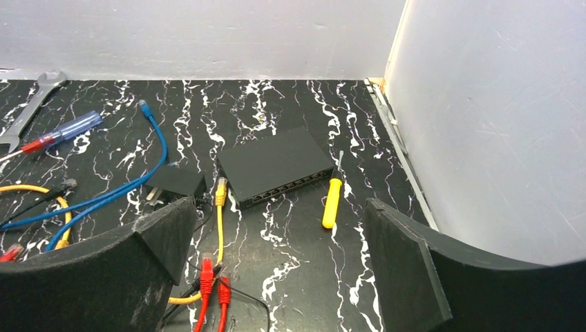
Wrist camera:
The switch sits 46.1cm from the camera.
The camera is separated from the small black block by 41.6cm.
Measured left/right from the fingertips, the switch sits 1.5cm to the left.
The side of the gripper that the small black block is on is the left.
Seen from the wrist camera, the yellow screwdriver is offset from the fingertips by 6.6cm to the right.
The forward distance from the fingertips along the approach axis to the yellow screwdriver is 16.4cm.
